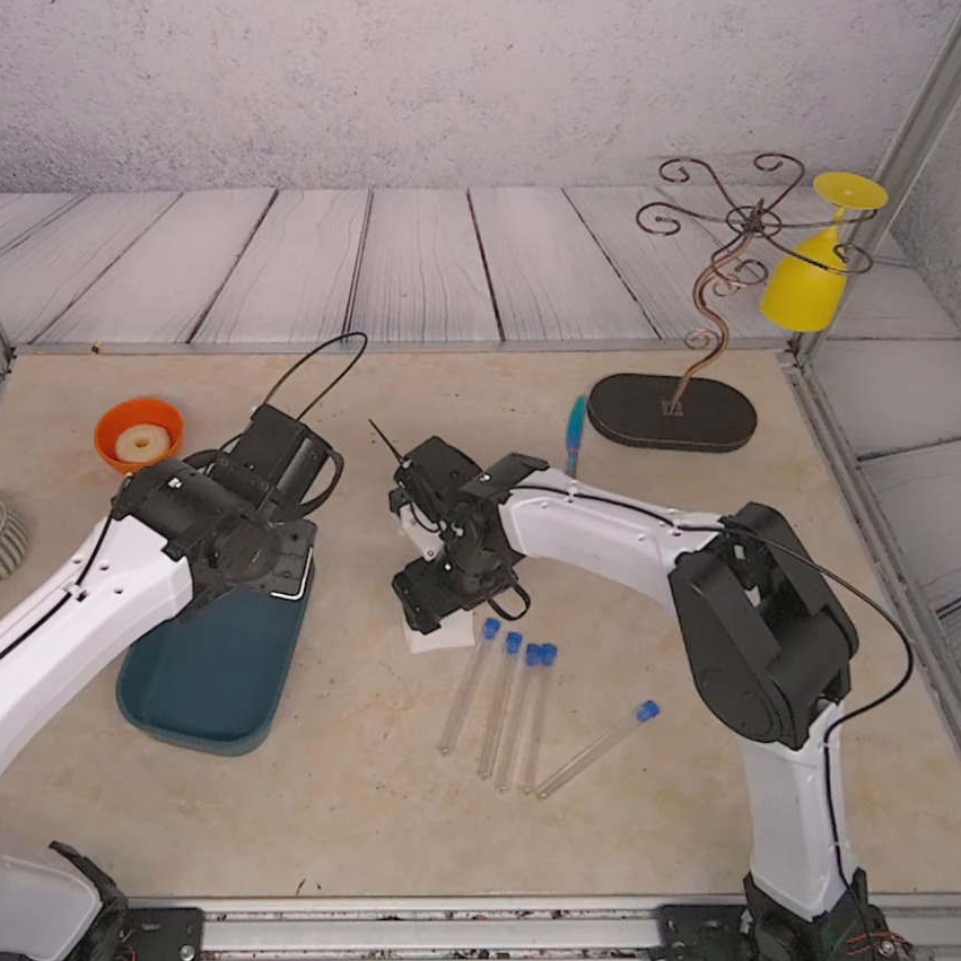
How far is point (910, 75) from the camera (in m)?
0.966
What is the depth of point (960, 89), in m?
0.945
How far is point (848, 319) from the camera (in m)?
1.187
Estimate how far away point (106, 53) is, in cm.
94.8
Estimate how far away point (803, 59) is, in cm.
95.3
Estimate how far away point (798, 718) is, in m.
0.527
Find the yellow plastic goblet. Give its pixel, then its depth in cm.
(803, 290), 98.8 cm
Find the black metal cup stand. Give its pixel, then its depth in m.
(750, 230), 0.919 m
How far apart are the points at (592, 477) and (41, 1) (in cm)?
84.0
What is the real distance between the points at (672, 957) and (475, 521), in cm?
41.9
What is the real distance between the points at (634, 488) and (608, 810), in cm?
41.2
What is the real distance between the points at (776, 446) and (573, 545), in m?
0.622
